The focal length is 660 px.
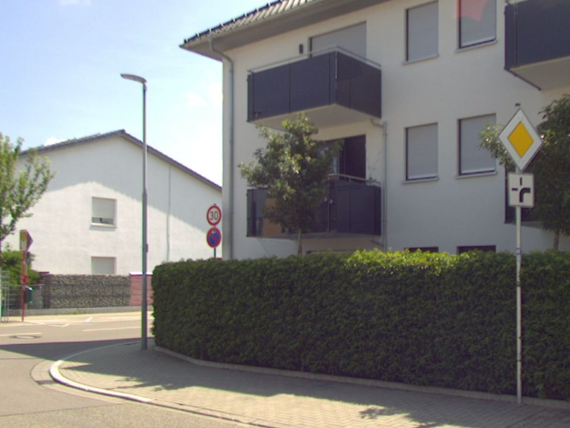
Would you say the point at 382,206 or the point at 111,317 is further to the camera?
the point at 111,317

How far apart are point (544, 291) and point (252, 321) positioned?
521 centimetres

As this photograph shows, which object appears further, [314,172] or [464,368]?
[314,172]

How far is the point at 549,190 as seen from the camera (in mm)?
8814

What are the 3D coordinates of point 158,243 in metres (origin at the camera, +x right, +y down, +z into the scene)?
(-6.75, 1.58, 35.99)

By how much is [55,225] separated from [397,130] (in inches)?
834

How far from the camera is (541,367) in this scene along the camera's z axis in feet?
26.0

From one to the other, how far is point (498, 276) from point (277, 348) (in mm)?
4122

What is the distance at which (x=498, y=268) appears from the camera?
331 inches

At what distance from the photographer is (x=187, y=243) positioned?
3746 cm

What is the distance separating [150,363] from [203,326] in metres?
1.53

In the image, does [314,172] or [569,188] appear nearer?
[569,188]

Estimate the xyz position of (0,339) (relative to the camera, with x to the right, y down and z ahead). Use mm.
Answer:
(-7811, 3377, 18597)

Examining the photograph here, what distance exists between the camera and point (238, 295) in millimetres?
11683

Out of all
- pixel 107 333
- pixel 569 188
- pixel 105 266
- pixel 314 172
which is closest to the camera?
pixel 569 188

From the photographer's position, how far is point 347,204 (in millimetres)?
14727

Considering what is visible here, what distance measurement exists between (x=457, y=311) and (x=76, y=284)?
77.3 ft

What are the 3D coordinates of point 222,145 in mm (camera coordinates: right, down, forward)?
(-1807, -1930, 19736)

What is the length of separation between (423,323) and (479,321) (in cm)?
87

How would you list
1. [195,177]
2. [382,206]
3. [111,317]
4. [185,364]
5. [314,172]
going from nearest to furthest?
[314,172]
[185,364]
[382,206]
[111,317]
[195,177]

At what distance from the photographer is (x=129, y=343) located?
18.6m

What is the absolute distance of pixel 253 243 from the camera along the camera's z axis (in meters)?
18.6

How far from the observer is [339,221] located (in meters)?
14.6
